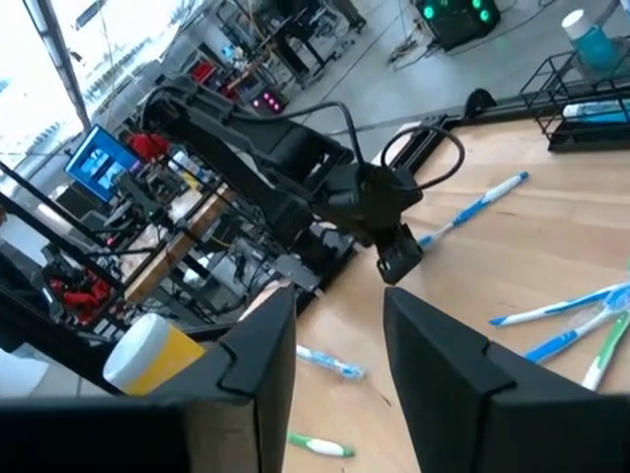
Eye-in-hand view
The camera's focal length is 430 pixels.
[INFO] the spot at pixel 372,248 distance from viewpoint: 74 cm
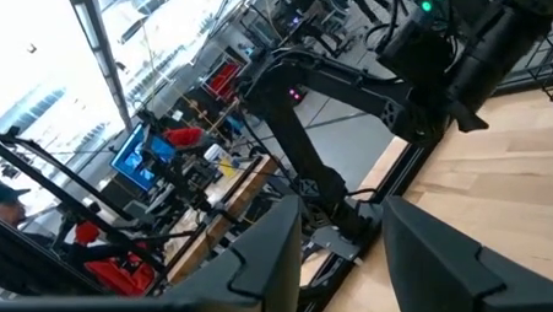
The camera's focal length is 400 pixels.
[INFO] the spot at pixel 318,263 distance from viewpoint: 84 cm
